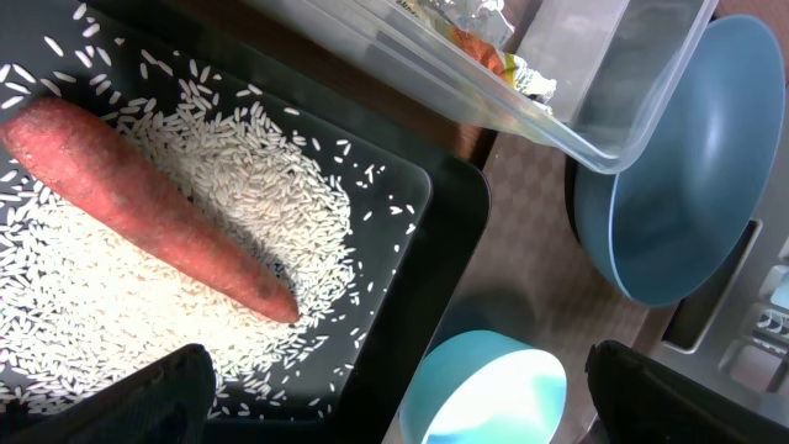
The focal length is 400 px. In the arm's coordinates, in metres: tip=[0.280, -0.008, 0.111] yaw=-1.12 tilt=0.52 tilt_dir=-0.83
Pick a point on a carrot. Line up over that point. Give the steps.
Carrot: at (62, 142)
Where the gripper would land: (278, 226)
Offset right in the picture: about -0.070 m
Offset up in the picture: about 0.046 m
Picture right, in the arm's axes = (cos(yaw), sin(yaw)) = (cos(-1.12), sin(-1.12)) = (0.436, -0.900)
Picture up, in the arm's axes = (-sin(yaw), cos(yaw)) = (0.900, 0.436)
Move = offset right * picture right + offset up * picture up = -0.070 * (0.436, -0.900) + 0.046 * (0.900, 0.436) = (0.011, 0.083) m
New position = tip + move = (0.280, -0.008) + (0.011, 0.083) = (0.291, 0.075) m
Distance to move = sqrt(0.011^2 + 0.083^2) = 0.084 m
Lined up to begin with (within 0.02 m)? 0.084 >= 0.02, so no
